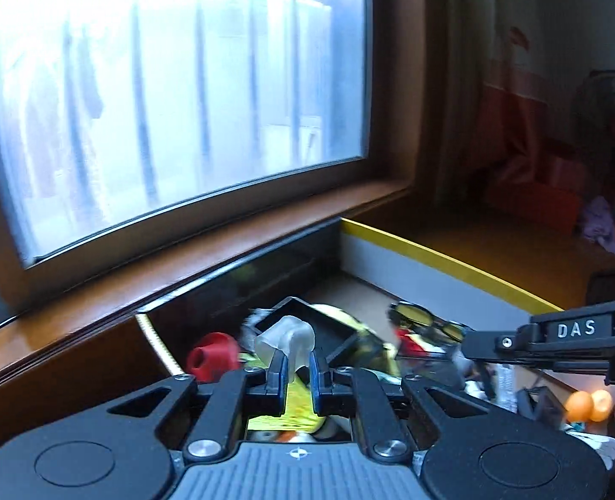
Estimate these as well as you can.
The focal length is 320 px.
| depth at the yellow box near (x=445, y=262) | 38.4 cm. |
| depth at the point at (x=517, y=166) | 71.0 cm. |
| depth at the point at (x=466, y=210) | 77.9 cm. |
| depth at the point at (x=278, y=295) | 41.8 cm. |
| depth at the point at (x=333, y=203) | 53.3 cm. |
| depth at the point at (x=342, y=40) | 52.8 cm. |
